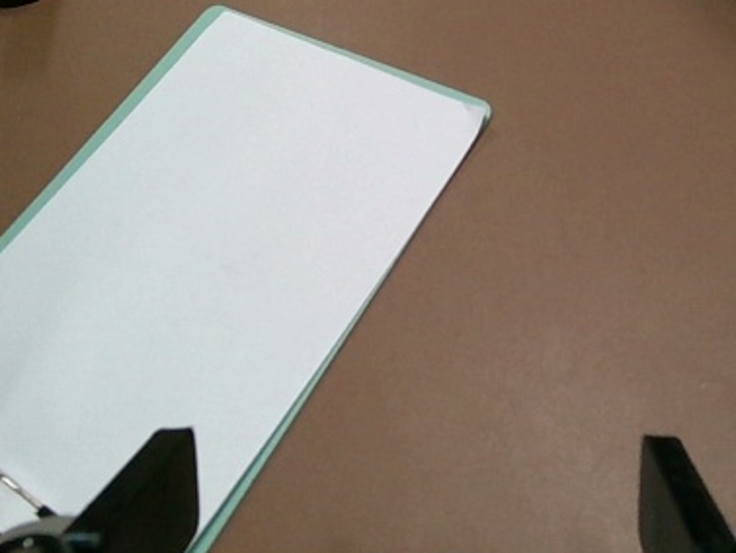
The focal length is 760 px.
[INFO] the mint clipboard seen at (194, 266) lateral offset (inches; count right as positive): -5.3
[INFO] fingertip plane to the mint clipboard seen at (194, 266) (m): 0.236
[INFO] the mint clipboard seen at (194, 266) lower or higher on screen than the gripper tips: higher
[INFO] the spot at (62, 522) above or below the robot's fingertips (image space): below
